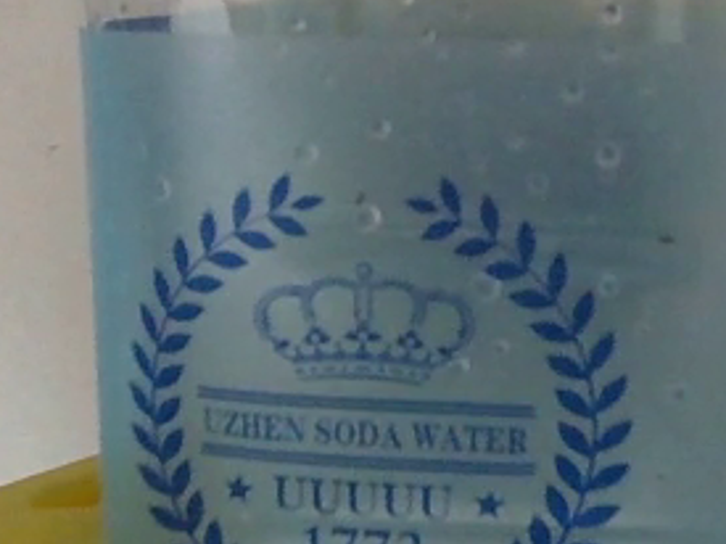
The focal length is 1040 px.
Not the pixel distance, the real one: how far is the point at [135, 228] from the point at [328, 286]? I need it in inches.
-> 0.5 inches
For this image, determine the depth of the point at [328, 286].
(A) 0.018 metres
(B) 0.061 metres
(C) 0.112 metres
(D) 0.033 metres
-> B
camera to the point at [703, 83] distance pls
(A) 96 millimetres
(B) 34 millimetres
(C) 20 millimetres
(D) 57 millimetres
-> D
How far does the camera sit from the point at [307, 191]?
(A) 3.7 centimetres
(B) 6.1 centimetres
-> B
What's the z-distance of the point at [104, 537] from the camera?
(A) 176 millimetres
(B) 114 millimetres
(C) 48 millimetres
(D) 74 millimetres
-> D
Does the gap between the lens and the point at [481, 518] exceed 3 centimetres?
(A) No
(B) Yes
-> B
